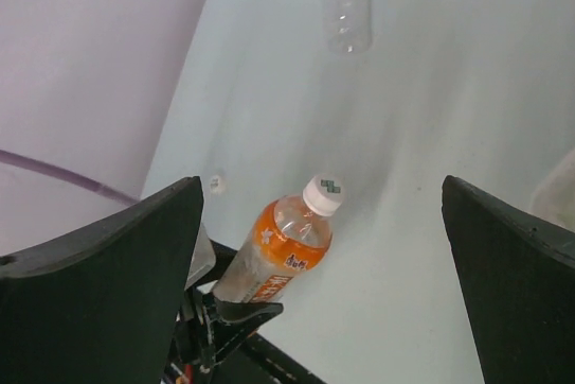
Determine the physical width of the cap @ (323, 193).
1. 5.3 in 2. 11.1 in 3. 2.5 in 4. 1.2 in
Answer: 4
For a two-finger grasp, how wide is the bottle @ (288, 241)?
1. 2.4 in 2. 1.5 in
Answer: 1
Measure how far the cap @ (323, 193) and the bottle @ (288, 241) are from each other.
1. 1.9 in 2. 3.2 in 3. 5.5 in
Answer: 1
